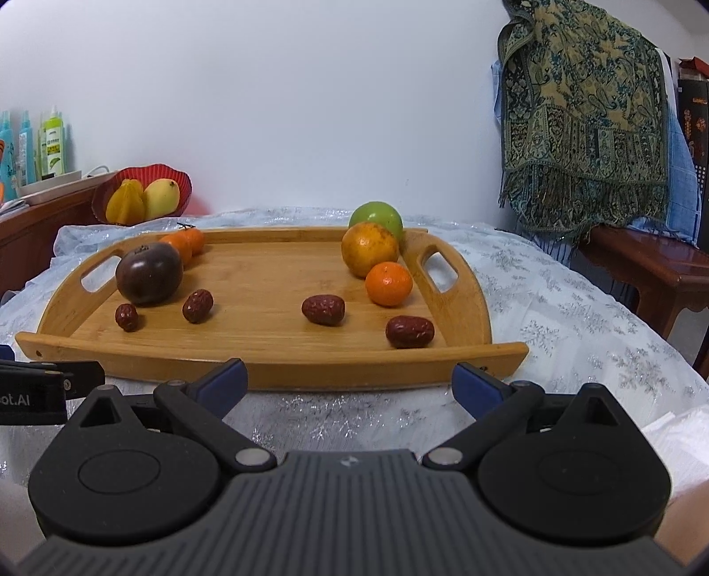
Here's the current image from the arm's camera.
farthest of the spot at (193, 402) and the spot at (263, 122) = The spot at (263, 122).
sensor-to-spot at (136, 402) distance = 74 mm.
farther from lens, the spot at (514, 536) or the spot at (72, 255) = The spot at (72, 255).
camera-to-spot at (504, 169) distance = 656 mm.
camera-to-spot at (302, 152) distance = 673 mm.
